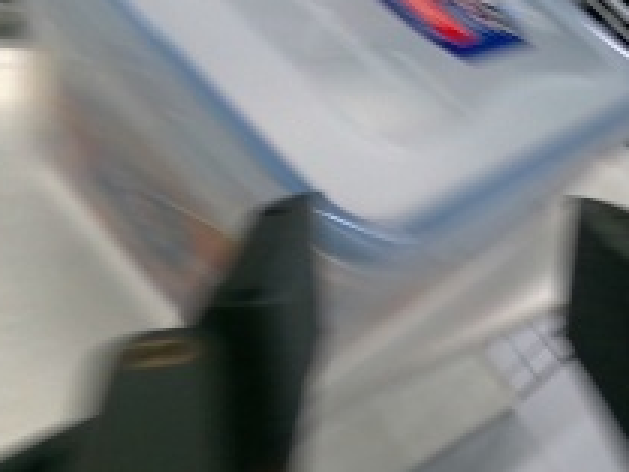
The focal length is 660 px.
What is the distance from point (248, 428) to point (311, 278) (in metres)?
0.02

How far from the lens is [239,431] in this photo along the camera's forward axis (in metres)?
0.08

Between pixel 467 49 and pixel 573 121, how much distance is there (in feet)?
0.12

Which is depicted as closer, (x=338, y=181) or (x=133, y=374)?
(x=133, y=374)

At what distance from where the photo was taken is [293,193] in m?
0.12

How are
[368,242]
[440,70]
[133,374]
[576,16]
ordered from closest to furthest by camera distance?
[133,374], [368,242], [440,70], [576,16]

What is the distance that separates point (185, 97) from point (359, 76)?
0.04 meters

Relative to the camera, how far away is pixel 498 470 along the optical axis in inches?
16.52

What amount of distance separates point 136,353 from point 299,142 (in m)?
0.07

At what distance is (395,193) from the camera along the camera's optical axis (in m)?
0.13

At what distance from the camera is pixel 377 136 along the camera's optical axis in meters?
0.14

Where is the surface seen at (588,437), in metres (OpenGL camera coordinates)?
(0.208, -0.153, -0.468)

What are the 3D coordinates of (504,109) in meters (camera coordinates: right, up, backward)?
(0.051, 0.034, -0.172)

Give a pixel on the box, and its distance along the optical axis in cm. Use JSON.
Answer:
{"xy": [335, 70], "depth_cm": 15.2}

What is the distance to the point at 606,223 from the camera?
99mm

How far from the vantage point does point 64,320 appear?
6.39 inches

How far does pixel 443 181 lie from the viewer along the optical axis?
0.465 ft

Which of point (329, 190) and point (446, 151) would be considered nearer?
point (329, 190)
